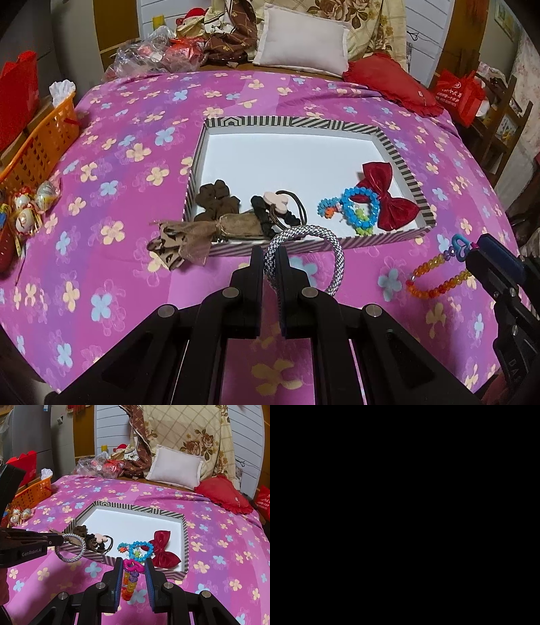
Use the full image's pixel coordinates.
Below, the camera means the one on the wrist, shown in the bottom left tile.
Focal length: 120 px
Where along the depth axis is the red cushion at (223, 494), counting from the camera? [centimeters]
60.4 cm.
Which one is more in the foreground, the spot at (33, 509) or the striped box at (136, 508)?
The striped box at (136, 508).
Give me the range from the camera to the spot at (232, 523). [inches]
17.4 in.
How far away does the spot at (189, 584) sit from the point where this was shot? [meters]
0.224 m.
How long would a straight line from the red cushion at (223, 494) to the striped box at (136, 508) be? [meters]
0.561 m.
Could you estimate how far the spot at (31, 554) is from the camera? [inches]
3.9 in.
